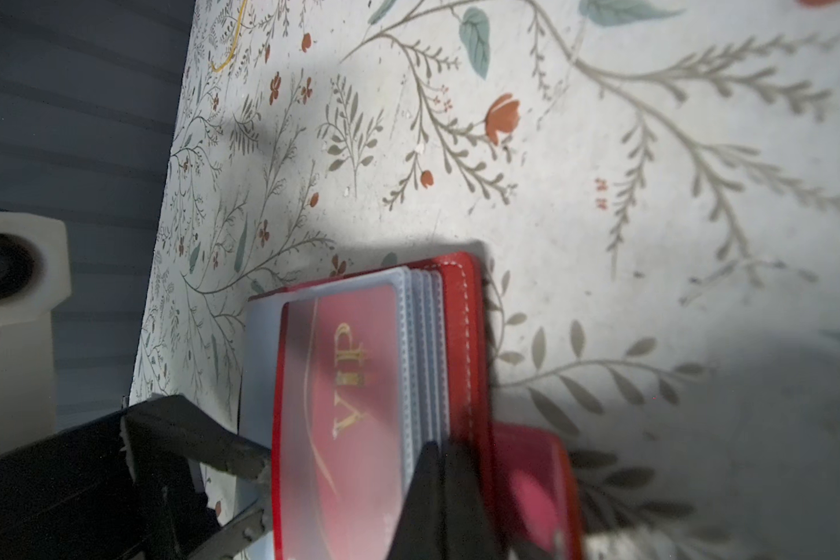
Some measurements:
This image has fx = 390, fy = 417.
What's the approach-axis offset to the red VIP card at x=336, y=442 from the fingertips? 0.9 cm
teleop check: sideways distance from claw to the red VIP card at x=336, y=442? Left 3.1 cm
